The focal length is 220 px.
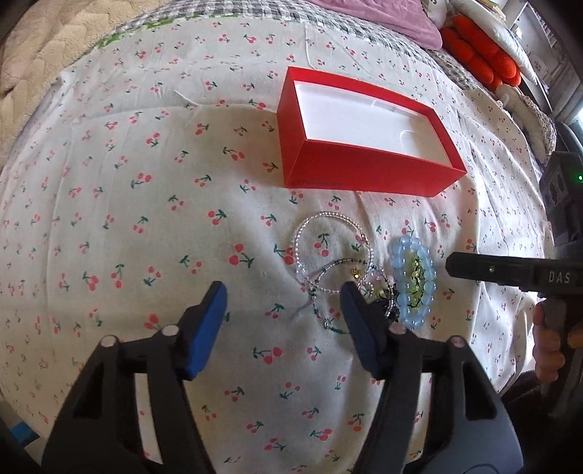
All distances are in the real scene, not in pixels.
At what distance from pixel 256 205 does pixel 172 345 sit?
0.377 ft

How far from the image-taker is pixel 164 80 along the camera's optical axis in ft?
0.564

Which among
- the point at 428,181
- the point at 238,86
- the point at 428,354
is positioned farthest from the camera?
the point at 238,86

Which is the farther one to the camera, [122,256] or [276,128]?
[276,128]

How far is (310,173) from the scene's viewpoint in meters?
0.160

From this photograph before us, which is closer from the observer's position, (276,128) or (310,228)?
(310,228)

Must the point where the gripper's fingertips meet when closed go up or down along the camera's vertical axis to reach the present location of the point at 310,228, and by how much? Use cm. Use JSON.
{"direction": "up", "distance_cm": 3.6}

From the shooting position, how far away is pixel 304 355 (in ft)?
0.443

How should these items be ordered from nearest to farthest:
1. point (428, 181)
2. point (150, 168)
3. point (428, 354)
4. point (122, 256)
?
point (428, 354) → point (122, 256) → point (150, 168) → point (428, 181)

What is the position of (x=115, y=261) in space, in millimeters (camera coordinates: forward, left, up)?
(129, 121, -23)

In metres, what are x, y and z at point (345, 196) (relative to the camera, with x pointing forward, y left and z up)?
(0.186, -0.055, 0.029)

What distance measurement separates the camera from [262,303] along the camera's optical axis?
0.466 ft

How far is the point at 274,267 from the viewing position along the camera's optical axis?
0.152 m

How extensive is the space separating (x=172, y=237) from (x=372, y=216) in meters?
0.159

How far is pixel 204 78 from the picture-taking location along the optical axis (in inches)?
7.23

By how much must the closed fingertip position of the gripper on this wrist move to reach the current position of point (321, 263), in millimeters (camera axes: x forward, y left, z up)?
(31, -29, 10)

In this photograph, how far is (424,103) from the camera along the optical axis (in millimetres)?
259

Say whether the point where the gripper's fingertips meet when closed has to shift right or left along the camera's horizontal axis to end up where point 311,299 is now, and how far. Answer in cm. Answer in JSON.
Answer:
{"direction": "right", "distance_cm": 2.1}

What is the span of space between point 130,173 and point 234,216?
0.099 meters

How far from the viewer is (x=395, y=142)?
0.179 m

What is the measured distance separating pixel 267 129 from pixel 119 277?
0.177 m

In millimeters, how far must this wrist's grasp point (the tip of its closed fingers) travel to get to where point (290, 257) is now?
31

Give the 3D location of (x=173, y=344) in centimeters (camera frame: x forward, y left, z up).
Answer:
(6.6, 3.9, -4.1)

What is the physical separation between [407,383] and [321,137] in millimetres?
159

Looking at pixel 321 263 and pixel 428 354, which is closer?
pixel 428 354

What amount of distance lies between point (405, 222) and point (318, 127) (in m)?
0.117

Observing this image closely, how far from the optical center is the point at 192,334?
0.073m
